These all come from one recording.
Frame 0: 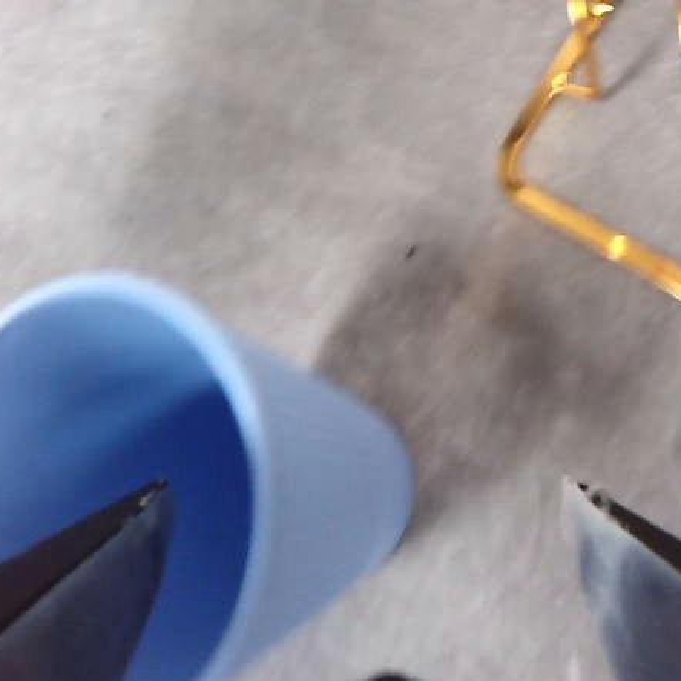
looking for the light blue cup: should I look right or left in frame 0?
left
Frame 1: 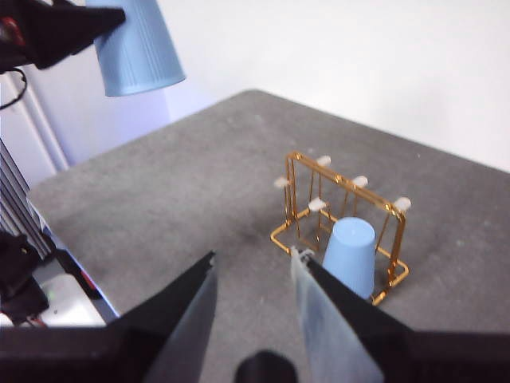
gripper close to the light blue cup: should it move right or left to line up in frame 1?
right
